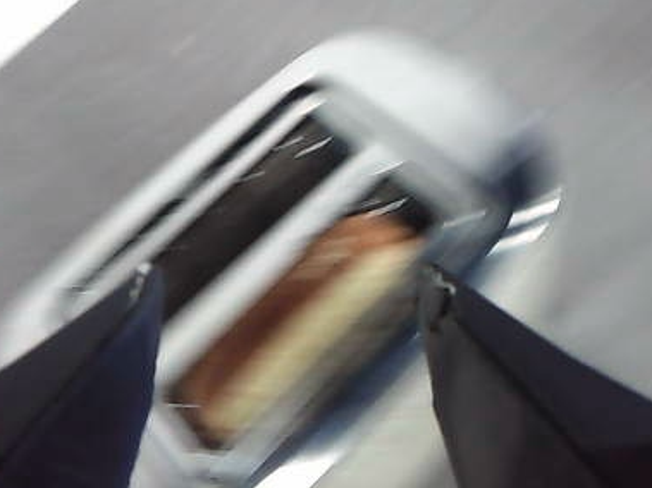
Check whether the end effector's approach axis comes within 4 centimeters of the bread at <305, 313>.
No
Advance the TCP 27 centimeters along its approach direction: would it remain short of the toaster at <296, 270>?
No
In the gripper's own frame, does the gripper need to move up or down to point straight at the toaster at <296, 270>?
down
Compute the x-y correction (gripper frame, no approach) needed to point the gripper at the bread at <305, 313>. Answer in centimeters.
0.5 right; 8.1 down
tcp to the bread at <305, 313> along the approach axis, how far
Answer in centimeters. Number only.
11.5
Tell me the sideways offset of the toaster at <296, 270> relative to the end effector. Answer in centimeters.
0.2 right
